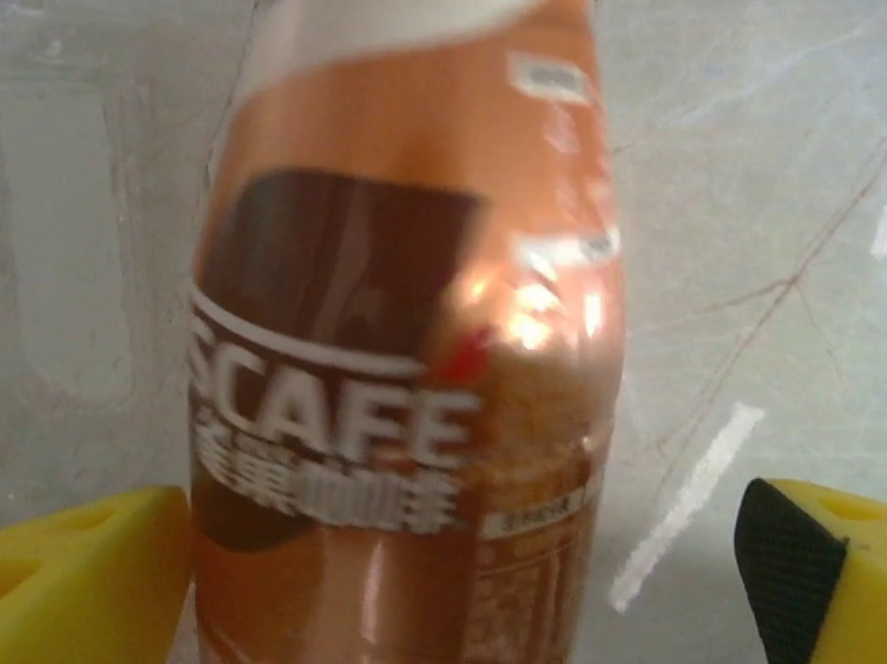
Along its own axes, the gripper should go toward the brown bottle at [405, 348] by 0.6 cm left and 3.6 cm up.
